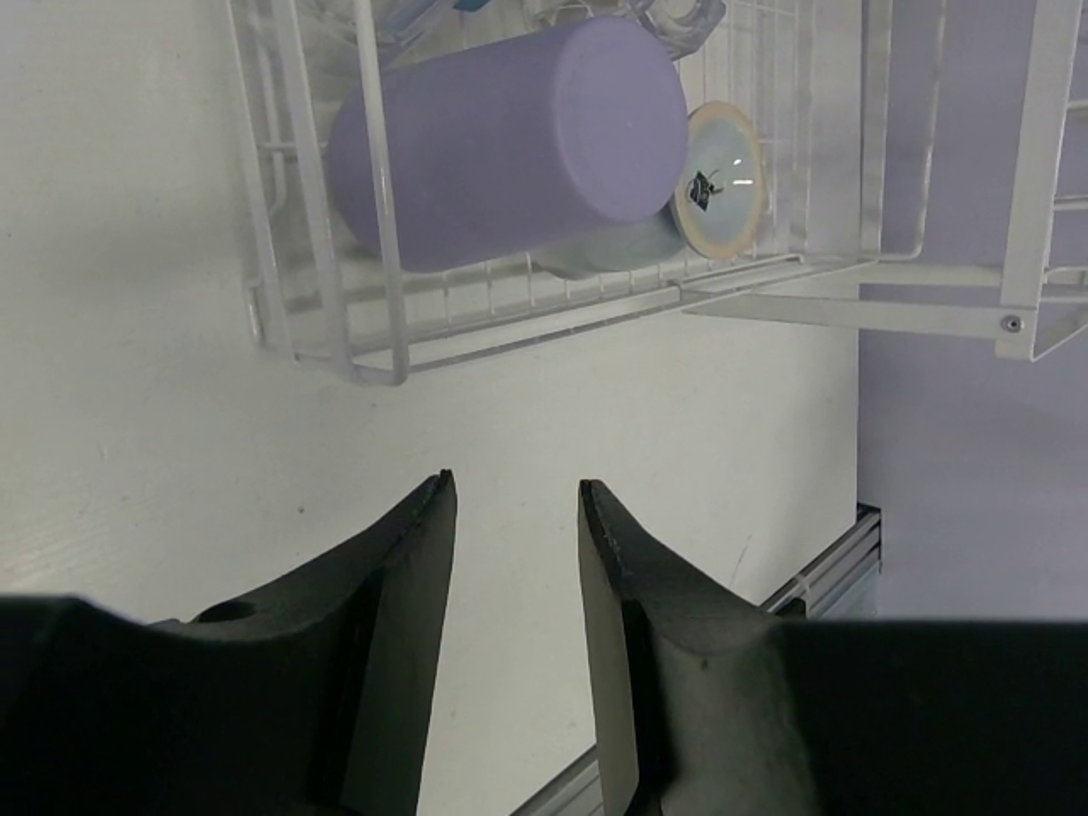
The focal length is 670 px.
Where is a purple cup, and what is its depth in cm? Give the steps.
Location: (546, 136)
Edges: (508, 41), (557, 239)
Span in the image = sqrt((557 - 508)**2 + (239 - 41)**2) = 204 px
Physical span ~ 6.2 cm
Distance = focal length * physical span / span in the image = 670 * 6.2 / 204 = 20.4 cm
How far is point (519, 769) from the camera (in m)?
0.471
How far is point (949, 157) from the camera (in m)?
0.622
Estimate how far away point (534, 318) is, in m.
0.416
